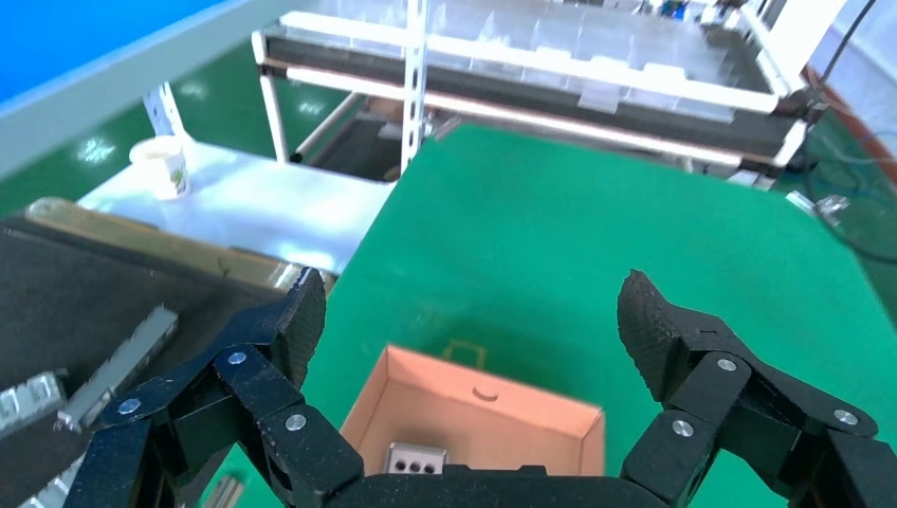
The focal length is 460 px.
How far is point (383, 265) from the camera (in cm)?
51.7
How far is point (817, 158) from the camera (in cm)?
240.5
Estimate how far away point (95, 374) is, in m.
0.438
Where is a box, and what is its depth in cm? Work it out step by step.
Location: (506, 425)
Edges: (350, 410), (600, 410)
Size in pixels = 600 - 350 = 250 px
Real size ~ 19.1 cm
Distance from the camera = focal length * real size / size in pixels = 460 * 19.1 / 250 = 35.1 cm
